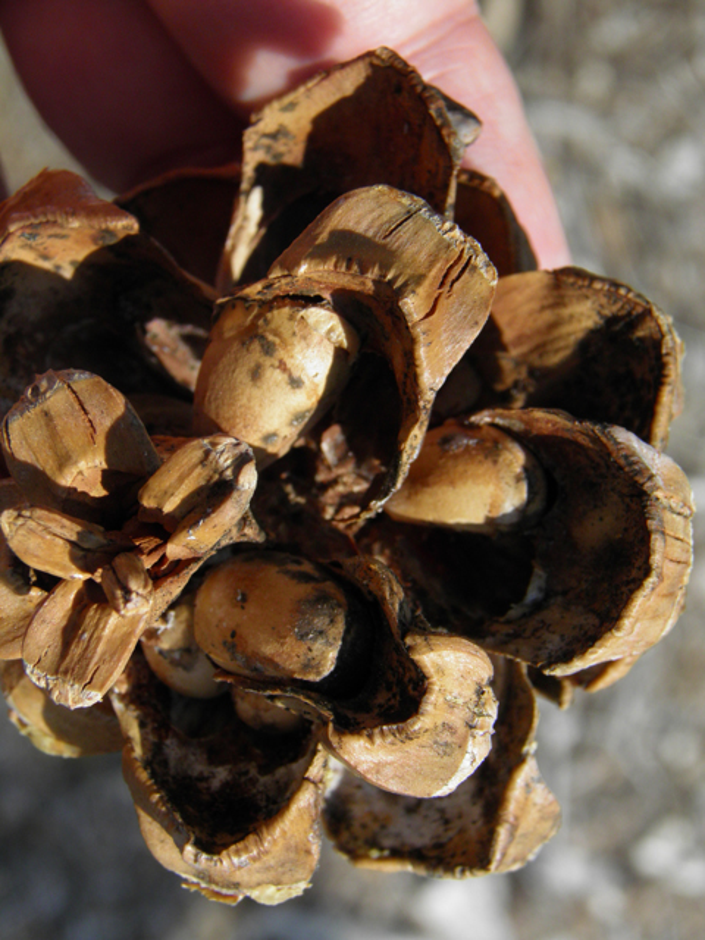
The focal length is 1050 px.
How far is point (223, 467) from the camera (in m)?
0.068
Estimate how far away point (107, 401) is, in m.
0.071
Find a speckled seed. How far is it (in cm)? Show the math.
Location: (272, 373)
Edge pixels: (199, 432), (337, 315)
Size in the image = √((337 - 199)² + (432 - 315)²) = 181 px
Actual size ≈ 1.3 cm
Distance from the camera = focal length × actual size / size in the image = 1050 × 1.3 / 181 = 7.5 cm
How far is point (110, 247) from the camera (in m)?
0.082
